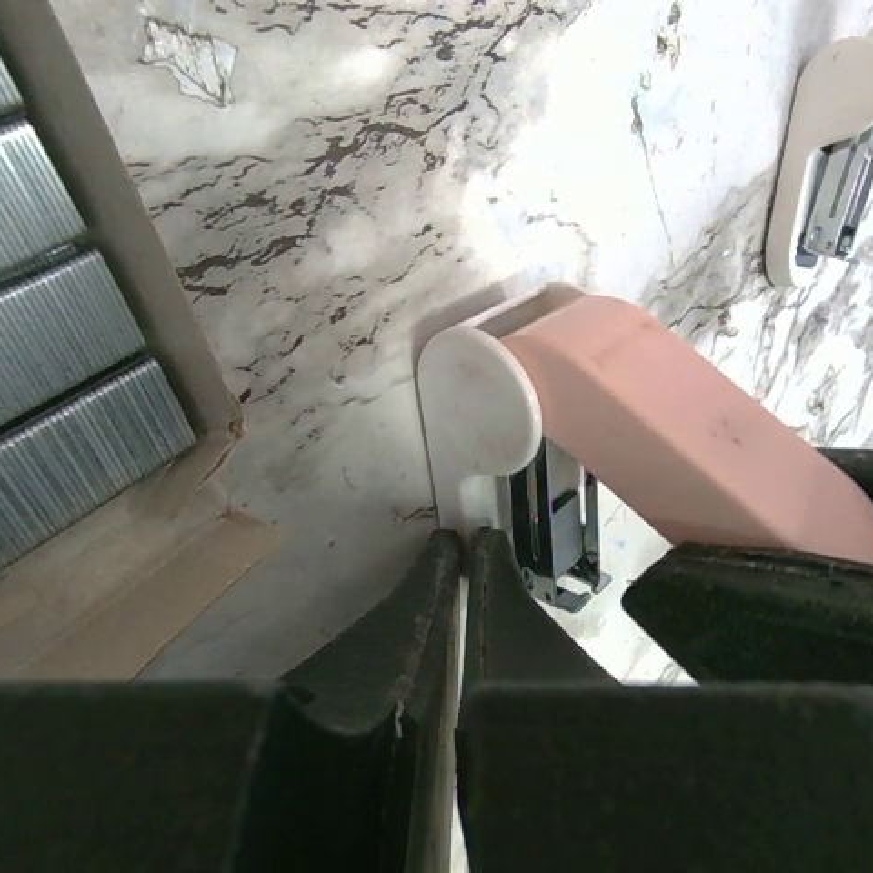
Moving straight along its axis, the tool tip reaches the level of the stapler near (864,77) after 4.9 in.
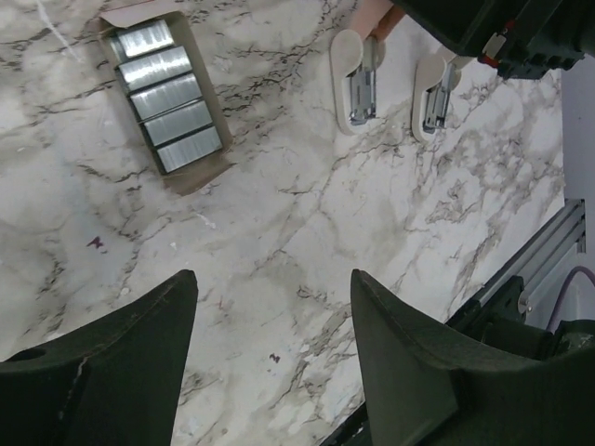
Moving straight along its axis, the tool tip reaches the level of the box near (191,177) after 2.7 in.
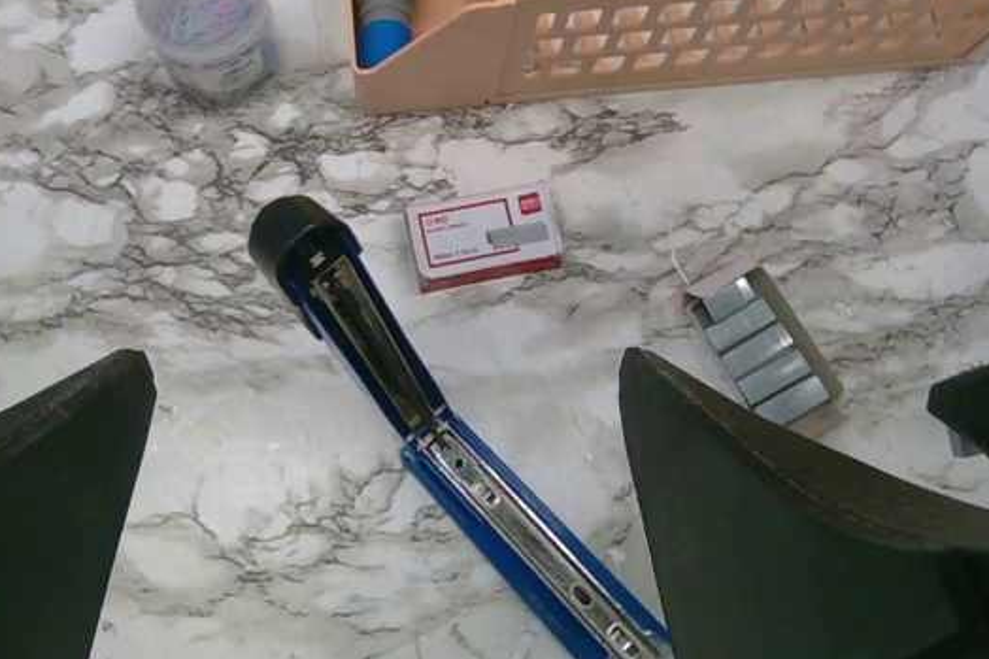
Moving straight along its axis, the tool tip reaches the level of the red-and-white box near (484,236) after 6.7 in.
